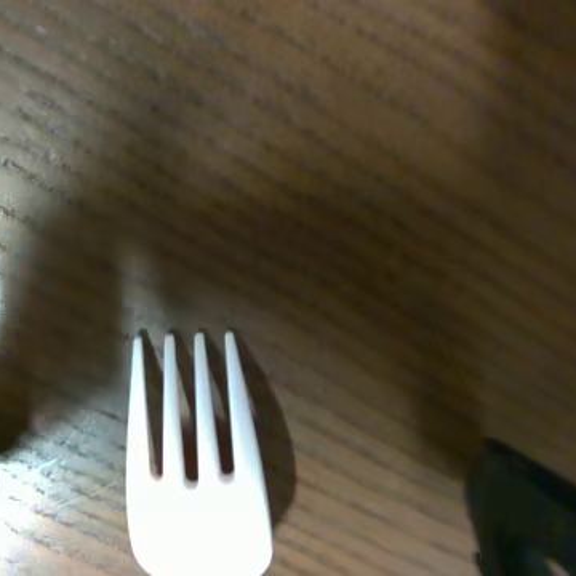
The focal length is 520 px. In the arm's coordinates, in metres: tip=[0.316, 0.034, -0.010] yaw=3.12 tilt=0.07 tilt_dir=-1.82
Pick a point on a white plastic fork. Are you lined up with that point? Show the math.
White plastic fork: at (197, 520)
Going straight down, the gripper lands at: (218, 476)
Error right in the picture ≈ -0.004 m
Error up in the picture ≈ -0.006 m
Picture right, in the arm's axes = (cos(yaw), sin(yaw)) = (cos(3.12), sin(3.12)) = (-1.000, 0.022)
Picture up, in the arm's axes = (-sin(yaw), cos(yaw)) = (-0.022, -1.000)
Move = error right × picture right + error up × picture up = -0.004 × (-1.000, 0.022) + (-0.006) × (-0.022, -1.000) = (0.004, 0.006) m
New position = tip + move = (0.316, 0.034) + (0.004, 0.006) = (0.320, 0.040) m
Distance to move = √(0.004² + 0.006²) = 0.007 m
Lined up (within 0.02 m)? 0.007 < 0.02, so yes
